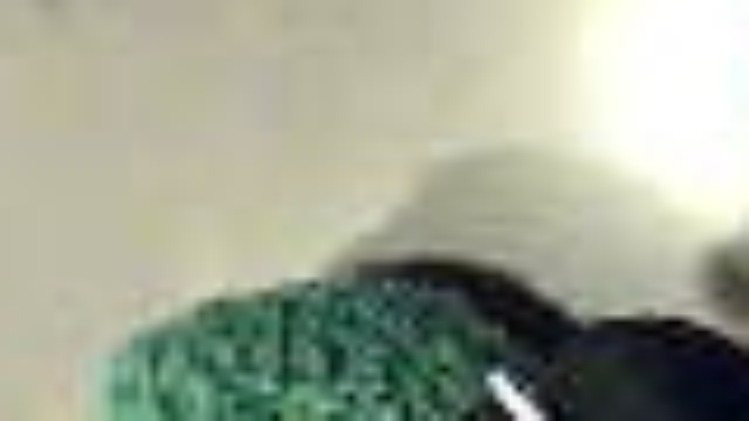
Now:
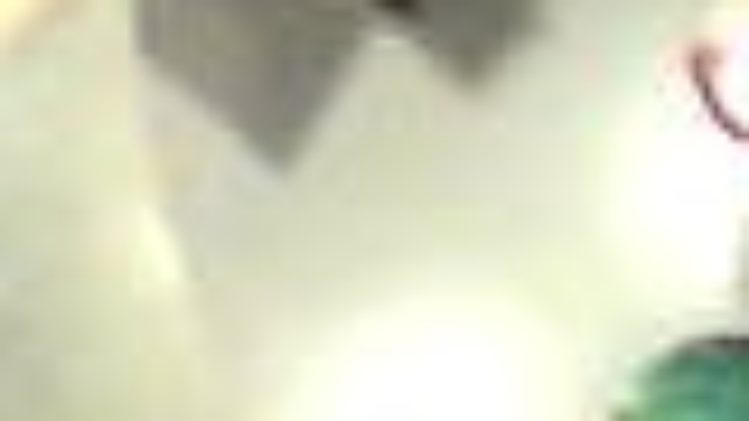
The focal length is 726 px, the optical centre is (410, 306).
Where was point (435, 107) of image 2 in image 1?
[28, 26]
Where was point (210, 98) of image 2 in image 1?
out of view
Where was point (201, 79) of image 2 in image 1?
out of view
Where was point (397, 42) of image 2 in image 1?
out of view
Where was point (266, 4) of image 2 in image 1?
out of view
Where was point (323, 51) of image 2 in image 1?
out of view
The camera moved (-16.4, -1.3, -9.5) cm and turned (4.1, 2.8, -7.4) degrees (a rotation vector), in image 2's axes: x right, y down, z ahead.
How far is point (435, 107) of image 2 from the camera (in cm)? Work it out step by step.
Same point in image 1: (28, 26)
Lens distortion: too large to triangulate
Depth ≈ 35.5 cm
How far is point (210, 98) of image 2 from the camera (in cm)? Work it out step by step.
Same point in image 1: out of view, so can't triangulate
Depth ≈ 42.6 cm
